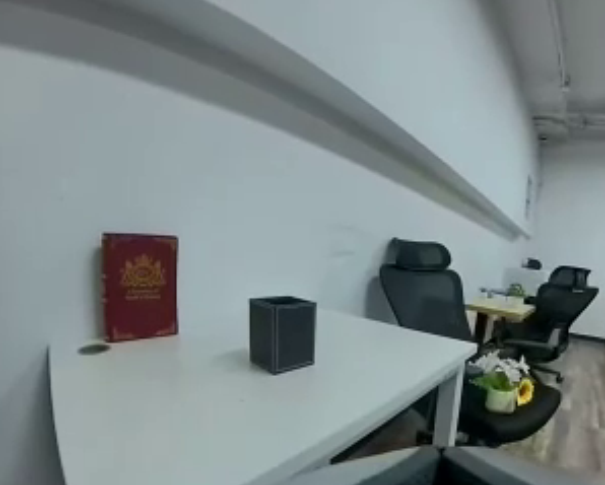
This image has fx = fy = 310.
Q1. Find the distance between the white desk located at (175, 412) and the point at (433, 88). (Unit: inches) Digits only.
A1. 60.9

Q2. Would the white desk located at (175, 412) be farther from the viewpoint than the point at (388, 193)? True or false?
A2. False.

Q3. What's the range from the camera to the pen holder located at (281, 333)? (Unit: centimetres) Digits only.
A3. 52.0

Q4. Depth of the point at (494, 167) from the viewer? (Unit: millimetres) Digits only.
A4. 2105

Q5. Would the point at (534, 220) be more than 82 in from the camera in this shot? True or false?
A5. True.

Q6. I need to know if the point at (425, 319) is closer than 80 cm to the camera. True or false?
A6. False.

